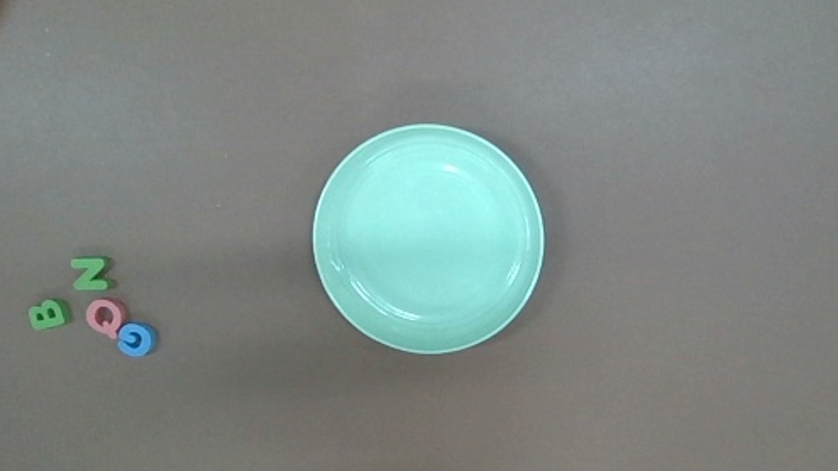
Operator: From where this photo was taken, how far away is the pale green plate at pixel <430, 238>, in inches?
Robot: around 22.9 inches
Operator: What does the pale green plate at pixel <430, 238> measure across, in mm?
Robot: around 199 millimetres
